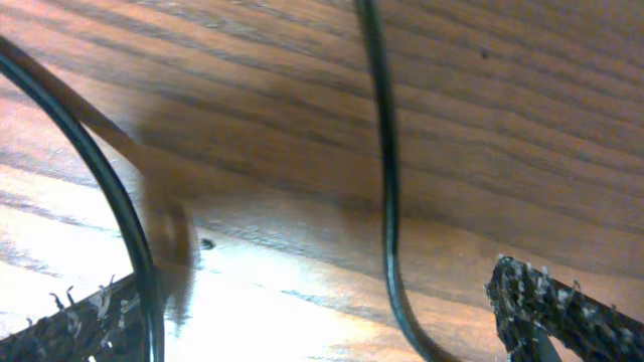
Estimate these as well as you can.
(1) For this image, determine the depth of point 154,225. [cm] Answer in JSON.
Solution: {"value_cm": 9.4}
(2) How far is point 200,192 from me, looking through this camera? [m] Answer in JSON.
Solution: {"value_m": 0.094}
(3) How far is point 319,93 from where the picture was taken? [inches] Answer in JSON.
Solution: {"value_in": 3.6}
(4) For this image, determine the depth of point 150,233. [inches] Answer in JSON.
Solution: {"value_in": 3.7}
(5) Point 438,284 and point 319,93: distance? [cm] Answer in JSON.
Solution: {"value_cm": 7.4}
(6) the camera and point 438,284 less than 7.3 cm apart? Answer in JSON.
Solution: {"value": false}
